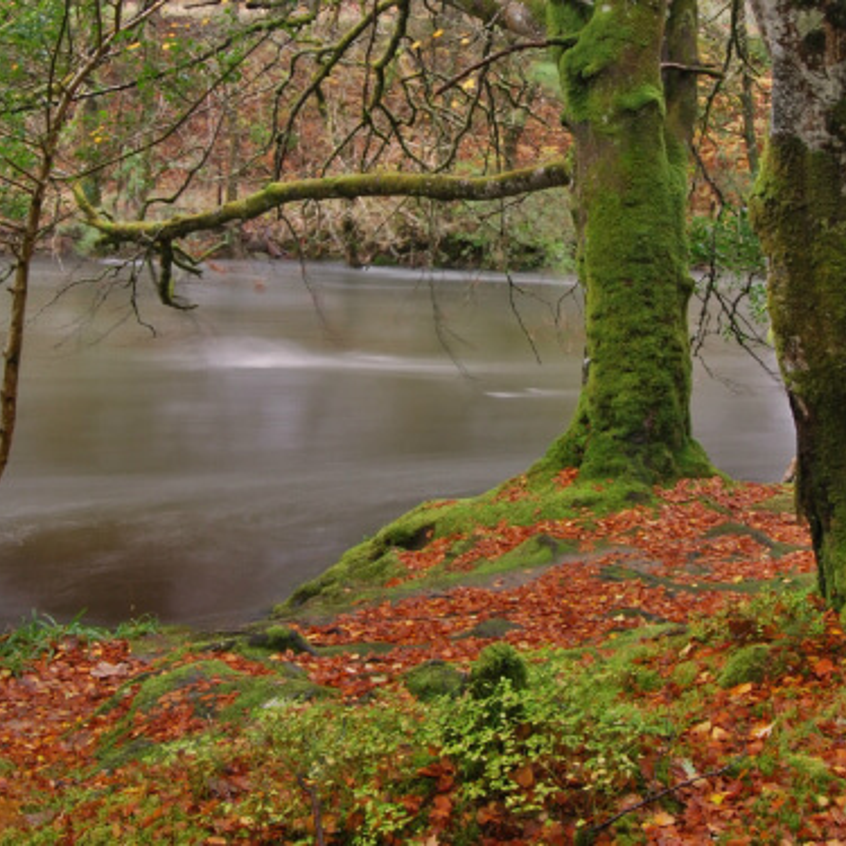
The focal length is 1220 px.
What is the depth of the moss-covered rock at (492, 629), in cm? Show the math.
Opposite edges: (455, 636), (520, 626)
True span ≈ 40.1 cm
Span in the image = √((520 - 455)² + (636 - 626)²) = 66 px
Distance from the camera = focal length × true span / span in the image = 1220 × 40.1 / 66 = 741.2 cm
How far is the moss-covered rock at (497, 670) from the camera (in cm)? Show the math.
Opposite edges: (467, 677), (528, 676)
True span ≈ 18.8 cm
Span in the image = √((528 - 467)² + (677 - 676)²) = 61 px
Distance from the camera = focal length × true span / span in the image = 1220 × 18.8 / 61 = 376.0 cm
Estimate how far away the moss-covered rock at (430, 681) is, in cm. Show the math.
Opposite edges: (403, 686), (465, 674)
True span ≈ 25.9 cm
Span in the image = √((465 - 403)² + (686 - 674)²) = 63 px
Distance from the camera = focal length × true span / span in the image = 1220 × 25.9 / 63 = 501.6 cm
